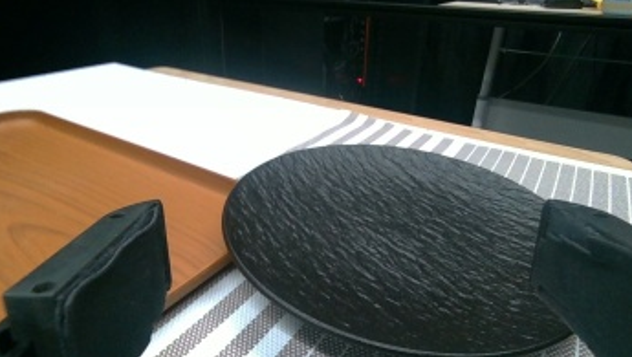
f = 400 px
Find how much deeper the tray @ (37, 180) is than the plate @ (392, 237) in this image. Answer in centimetres. A rough figure will do. Format: JSON
Answer:
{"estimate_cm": 8}
depth from camera for pixel (444, 37)
Answer in centimetres. A rough figure will do. Format: JSON
Answer:
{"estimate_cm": 175}
How far does pixel (83, 308) lie from the point of view of this shot in centimetres? A rough figure will do. Format: JSON
Answer:
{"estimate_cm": 6}
Could you estimate how far pixel (119, 70) is from the camera in centimetres? A rough figure will do. Format: JSON
Answer:
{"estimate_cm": 69}
Range to pixel (105, 330) in centimetres? A rough figure will do. Format: JSON
Answer:
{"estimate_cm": 6}
Compute the depth of pixel (400, 306) in camera coordinates. Answer in centimetres. A rough figure will do. Format: JSON
Answer:
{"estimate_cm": 19}
Camera-wise, pixel (347, 202) or pixel (552, 68), which is closer? Format: JSON
Answer:
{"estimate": "pixel (347, 202)"}
